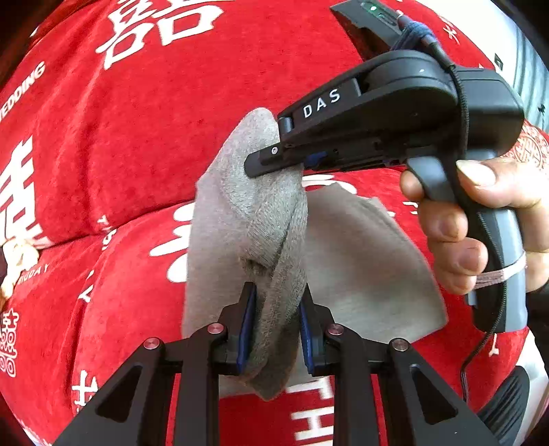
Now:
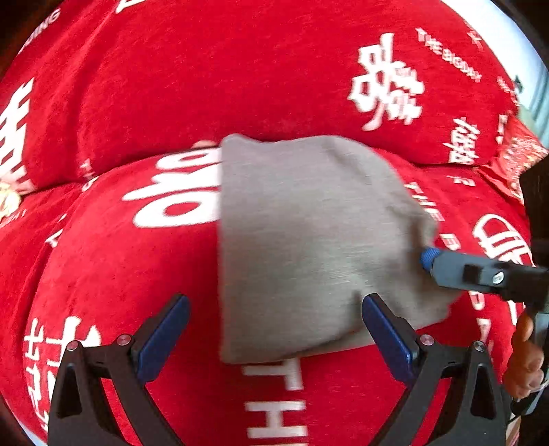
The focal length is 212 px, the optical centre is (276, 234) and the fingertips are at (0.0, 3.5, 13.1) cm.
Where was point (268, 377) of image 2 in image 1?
[306, 392]
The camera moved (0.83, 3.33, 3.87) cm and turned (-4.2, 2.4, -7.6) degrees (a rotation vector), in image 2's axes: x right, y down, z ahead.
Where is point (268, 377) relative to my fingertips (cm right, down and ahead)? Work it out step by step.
Same point in image 1: (306, 392)
Lens distortion: too large to triangulate
Depth by eye ≈ 12.6 cm
Right of the camera ≈ -0.6 cm
Down from the camera ≈ 10.2 cm
From the fingertips = (right, down, depth) − fingertips = (-0.6, 10.2, 12.6) − (0.0, 3.5, 13.1) = (-0.6, 6.7, -0.5) cm
Between the fingers? no
